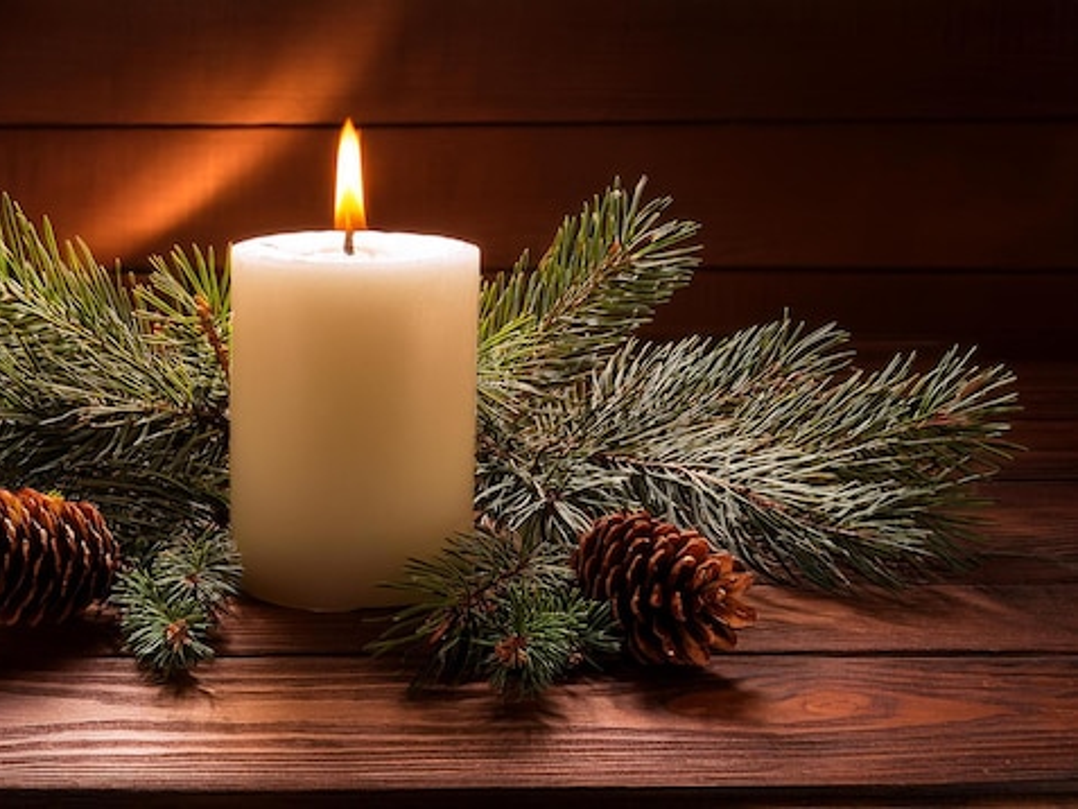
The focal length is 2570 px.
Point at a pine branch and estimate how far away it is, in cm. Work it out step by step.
Pixel: (769, 453)
Opposite edges: (489, 448), (1000, 457)
Span in the image = sqrt((1000 - 489)^2 + (457 - 448)^2) = 511 px
Actual span: about 16.1 cm
Distance = focal length * actual span / span in the image = 2570 * 16.1 / 511 = 81.0 cm
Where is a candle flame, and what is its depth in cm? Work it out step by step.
Pixel: (349, 184)
Opposite edges: (349, 118), (349, 240)
Span in the image = 240 - 118 = 122 px
Actual span: about 3.5 cm
Distance = focal length * actual span / span in the image = 2570 * 3.5 / 122 = 73.7 cm
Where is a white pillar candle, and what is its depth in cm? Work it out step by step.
Pixel: (349, 412)
Opposite edges: (326, 606), (367, 231)
Span in the image = sqrt((367 - 326)^2 + (606 - 231)^2) = 377 px
Actual span: about 10.9 cm
Distance = focal length * actual span / span in the image = 2570 * 10.9 / 377 = 74.3 cm
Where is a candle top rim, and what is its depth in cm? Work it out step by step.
Pixel: (362, 245)
Opposite edges: (233, 245), (477, 247)
Span in the image = sqrt((477 - 233)^2 + (247 - 245)^2) = 244 px
Actual span: about 7.2 cm
Distance = focal length * actual span / span in the image = 2570 * 7.2 / 244 = 75.8 cm
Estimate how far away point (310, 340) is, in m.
0.732
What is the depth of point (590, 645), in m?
0.716
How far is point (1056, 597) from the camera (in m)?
0.785
